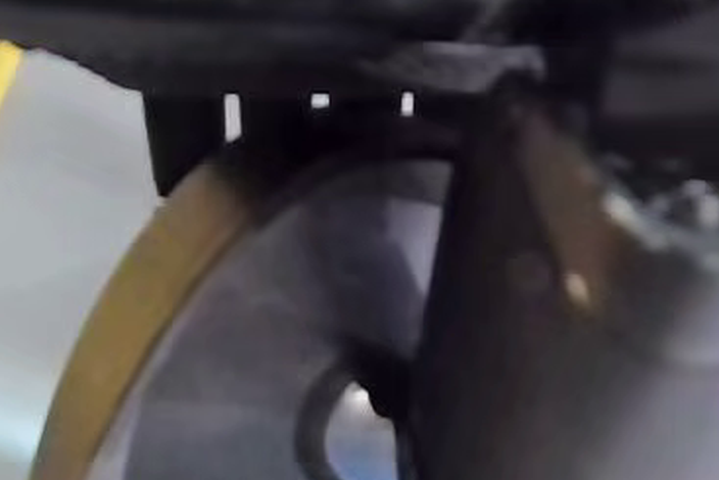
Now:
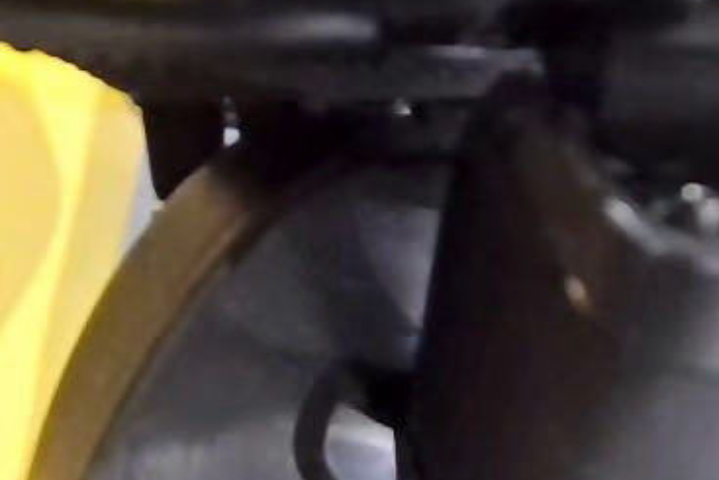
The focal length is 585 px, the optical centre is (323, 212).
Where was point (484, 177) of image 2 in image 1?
on the gripper
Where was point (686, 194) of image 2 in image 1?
on the gripper
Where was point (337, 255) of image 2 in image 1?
moved
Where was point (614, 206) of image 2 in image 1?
on the gripper
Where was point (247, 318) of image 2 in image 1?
moved
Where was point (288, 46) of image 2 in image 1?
on the gripper
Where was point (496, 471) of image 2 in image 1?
on the gripper
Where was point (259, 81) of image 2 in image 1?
on the gripper
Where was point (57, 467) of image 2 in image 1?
on the gripper
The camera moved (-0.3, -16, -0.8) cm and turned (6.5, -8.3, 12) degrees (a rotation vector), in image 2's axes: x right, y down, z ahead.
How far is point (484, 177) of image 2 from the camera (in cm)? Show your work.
In image 1: it moves with the camera, so can't triangulate
Estimated depth ≈ 6.1 cm
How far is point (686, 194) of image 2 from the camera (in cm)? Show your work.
In image 1: it moves with the camera, so can't triangulate
Estimated depth ≈ 4.9 cm
